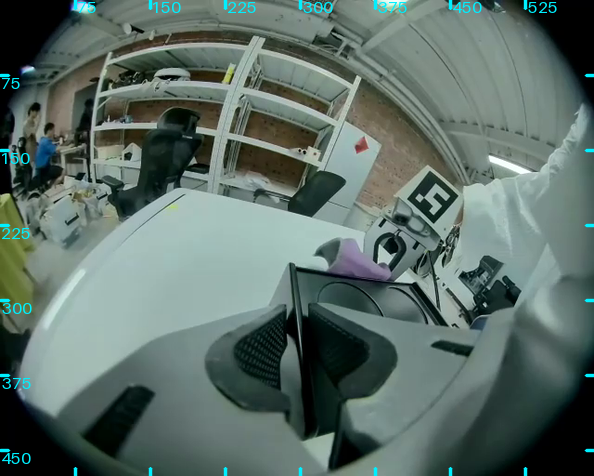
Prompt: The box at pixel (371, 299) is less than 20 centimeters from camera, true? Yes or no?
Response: yes

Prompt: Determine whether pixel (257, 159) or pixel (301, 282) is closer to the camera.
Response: pixel (301, 282)

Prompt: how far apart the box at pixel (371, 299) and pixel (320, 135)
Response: 208.9 centimeters

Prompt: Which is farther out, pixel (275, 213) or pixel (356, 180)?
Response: pixel (356, 180)

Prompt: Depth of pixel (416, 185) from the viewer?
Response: 15.7 centimeters

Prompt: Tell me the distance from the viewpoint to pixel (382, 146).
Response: 197.7 centimeters

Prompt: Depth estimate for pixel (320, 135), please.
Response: 164.5 centimeters

